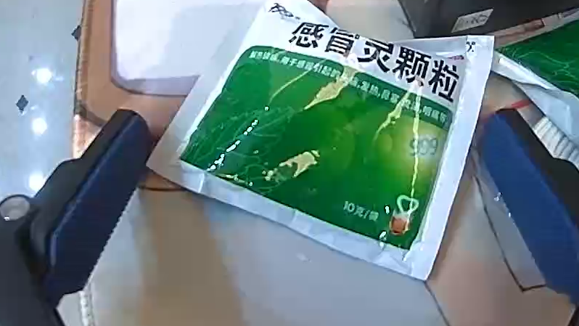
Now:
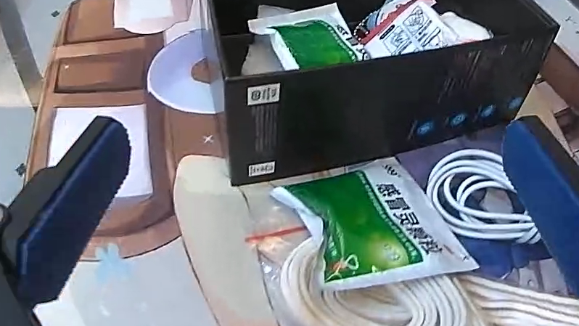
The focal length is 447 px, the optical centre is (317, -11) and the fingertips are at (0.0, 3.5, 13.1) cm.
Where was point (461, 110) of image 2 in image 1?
out of view
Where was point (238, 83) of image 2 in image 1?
out of view
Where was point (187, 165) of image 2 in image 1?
[341, 7]
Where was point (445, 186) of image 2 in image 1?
out of view
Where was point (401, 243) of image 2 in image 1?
out of view
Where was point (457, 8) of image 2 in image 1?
out of view
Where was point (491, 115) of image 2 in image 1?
out of view
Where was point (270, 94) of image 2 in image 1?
out of view
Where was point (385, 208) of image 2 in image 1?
out of view
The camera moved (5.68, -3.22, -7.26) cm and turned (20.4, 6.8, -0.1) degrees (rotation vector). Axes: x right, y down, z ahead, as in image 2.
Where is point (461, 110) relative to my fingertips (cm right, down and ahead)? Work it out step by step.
In image 1: out of view, so can't triangulate
Depth ≈ 22.4 cm
Right of the camera ≈ 7.7 cm
Down from the camera ≈ 6.5 cm
From the fingertips = (right, down, depth) - fingertips = (7.7, 6.5, 22.4) - (0.0, 3.5, 13.1) = (7.7, 3.0, 9.3) cm
Is that point where the fingertips would close? no
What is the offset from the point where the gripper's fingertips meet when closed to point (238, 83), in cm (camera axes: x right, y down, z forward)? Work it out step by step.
In image 1: out of view, so can't triangulate
Depth ≈ 16.4 cm
Right of the camera ≈ -3.0 cm
Down from the camera ≈ 3.6 cm
From the fingertips = (right, down, depth) - fingertips = (-3.0, 3.6, 16.4) - (0.0, 3.5, 13.1) = (-3.0, 0.1, 3.3) cm
Is that point where the fingertips would close? no
